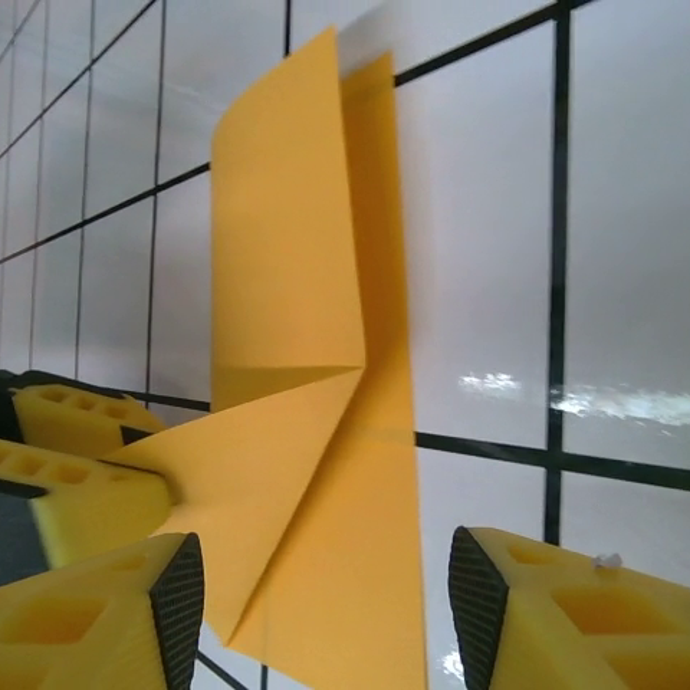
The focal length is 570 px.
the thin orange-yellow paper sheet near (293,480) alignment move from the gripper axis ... left: 0.01 meters; down: 0.04 meters
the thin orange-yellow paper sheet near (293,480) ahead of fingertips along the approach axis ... 0.07 meters
